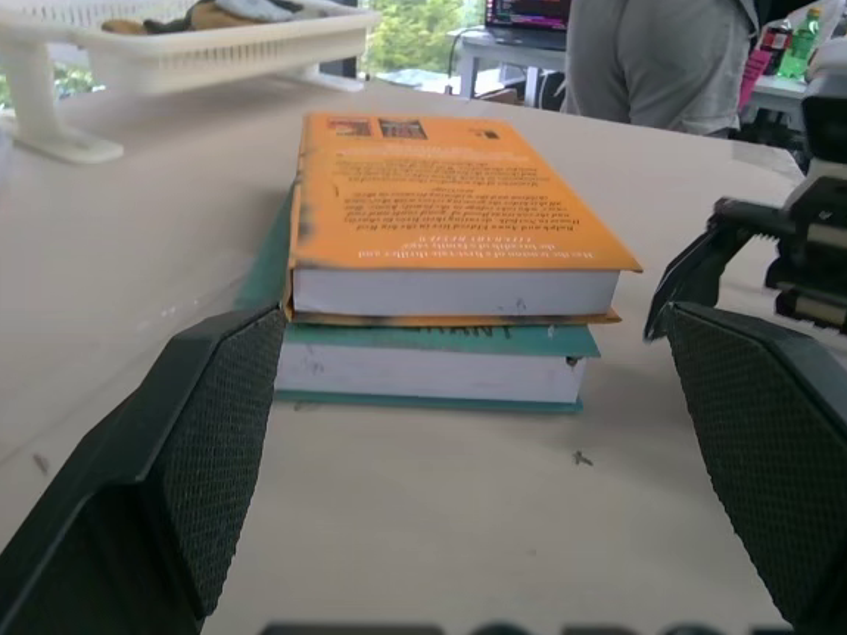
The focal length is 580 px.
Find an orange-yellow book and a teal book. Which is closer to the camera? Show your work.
Orange-yellow book: pixel (426, 215), depth ≈ 28.9 cm
Teal book: pixel (528, 369), depth ≈ 25.1 cm
Compare the depths: 25.1 < 28.9
Answer: teal book
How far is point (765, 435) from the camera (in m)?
0.074
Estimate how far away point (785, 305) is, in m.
0.246
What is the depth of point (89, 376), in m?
0.249
